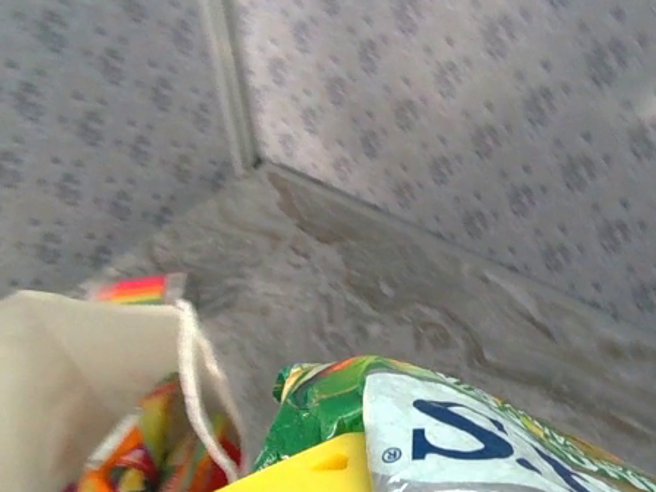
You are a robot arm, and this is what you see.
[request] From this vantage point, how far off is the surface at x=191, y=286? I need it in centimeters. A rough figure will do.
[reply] The camera sees the surface at x=191, y=286 at a depth of 76 centimeters.
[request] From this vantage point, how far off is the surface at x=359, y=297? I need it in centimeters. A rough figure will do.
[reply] The camera sees the surface at x=359, y=297 at a depth of 73 centimeters.
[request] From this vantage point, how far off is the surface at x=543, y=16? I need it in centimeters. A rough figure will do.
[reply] The camera sees the surface at x=543, y=16 at a depth of 55 centimeters.
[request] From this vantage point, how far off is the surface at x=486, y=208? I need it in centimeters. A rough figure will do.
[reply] The camera sees the surface at x=486, y=208 at a depth of 73 centimeters.
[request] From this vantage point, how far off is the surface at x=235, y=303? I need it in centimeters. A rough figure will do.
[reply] The camera sees the surface at x=235, y=303 at a depth of 74 centimeters.
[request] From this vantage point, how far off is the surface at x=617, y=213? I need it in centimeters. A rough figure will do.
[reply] The camera sees the surface at x=617, y=213 at a depth of 61 centimeters.
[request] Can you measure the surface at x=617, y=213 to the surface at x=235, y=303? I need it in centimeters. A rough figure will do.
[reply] The real-world distance between the surface at x=617, y=213 and the surface at x=235, y=303 is approximately 47 centimeters.
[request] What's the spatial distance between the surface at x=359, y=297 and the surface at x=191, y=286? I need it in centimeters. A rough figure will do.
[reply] Going straight from the surface at x=359, y=297 to the surface at x=191, y=286 covers 22 centimeters.
